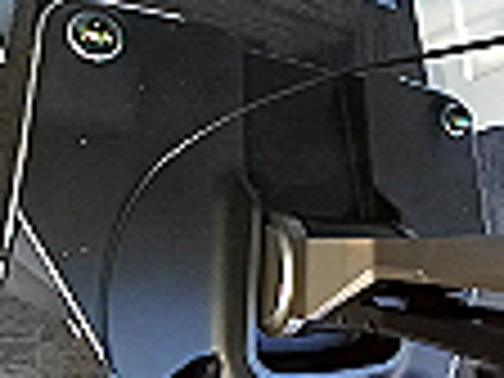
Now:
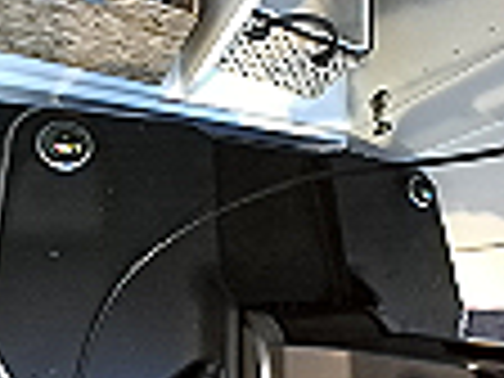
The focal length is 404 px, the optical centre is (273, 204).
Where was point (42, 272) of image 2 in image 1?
[74, 158]
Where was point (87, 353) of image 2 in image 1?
[116, 238]
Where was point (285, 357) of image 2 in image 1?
[308, 248]
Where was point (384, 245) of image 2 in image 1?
[413, 170]
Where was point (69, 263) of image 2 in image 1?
[99, 152]
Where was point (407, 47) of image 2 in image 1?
out of view
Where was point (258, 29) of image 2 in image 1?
out of view
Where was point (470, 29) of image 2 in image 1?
out of view
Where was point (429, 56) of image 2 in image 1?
out of view
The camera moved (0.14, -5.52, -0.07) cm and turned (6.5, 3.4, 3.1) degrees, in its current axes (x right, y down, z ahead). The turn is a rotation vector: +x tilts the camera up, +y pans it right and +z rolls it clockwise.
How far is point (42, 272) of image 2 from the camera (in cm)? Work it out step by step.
In image 1: (74, 158)
Lens distortion: small
Corrected for the turn = (74, 158) rotated by (-6.5, -3.4, -3.1) degrees = (43, 215)
Disparity in y = 215 - 272 = -57 px
Pixels from centre = 215 - 204 = 11 px
Depth = (focal length * move down - pixels from centre * move ahead) / disparity = (404 * (-5.52) - 11 * (-0.07)) / (-57) = (-2230.08 - (-0.77)) / (-57) = -2229.31 / (-57) = 39.1 cm
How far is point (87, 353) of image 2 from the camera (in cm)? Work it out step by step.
In image 1: (116, 238)
Lens distortion: small
Corrected for the turn = (116, 238) rotated by (-6.5, -3.4, -3.1) degrees = (88, 296)
Disparity in y = 296 - 353 = -57 px
Pixels from centre = 296 - 204 = 92 px
Depth = (focal length * move down - pixels from centre * move ahead) / disparity = (404 * (-5.52) - 92 * (-0.07)) / (-57) = (-2230.08 - (-6.44)) / (-57) = -2223.64 / (-57) = 39.0 cm
